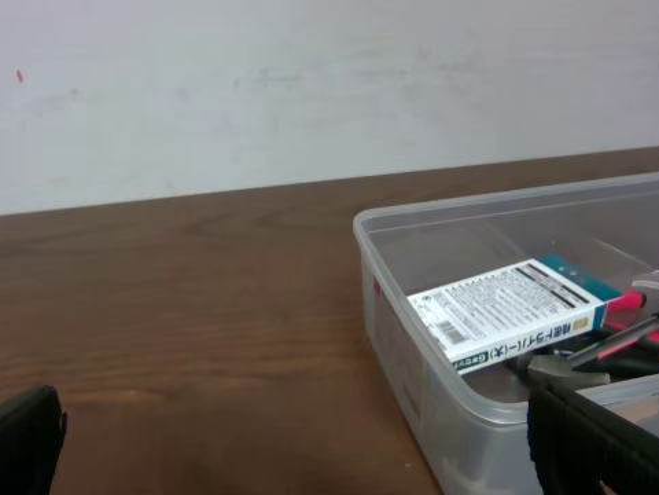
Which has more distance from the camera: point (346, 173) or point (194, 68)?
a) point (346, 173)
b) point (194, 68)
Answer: a
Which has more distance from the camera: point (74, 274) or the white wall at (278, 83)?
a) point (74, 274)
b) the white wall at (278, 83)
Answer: b
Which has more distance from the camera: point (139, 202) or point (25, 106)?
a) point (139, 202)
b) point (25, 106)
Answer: a
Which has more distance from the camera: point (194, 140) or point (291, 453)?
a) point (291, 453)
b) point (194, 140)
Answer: b
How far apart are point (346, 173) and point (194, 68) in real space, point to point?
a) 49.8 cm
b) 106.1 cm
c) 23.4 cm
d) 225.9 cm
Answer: c
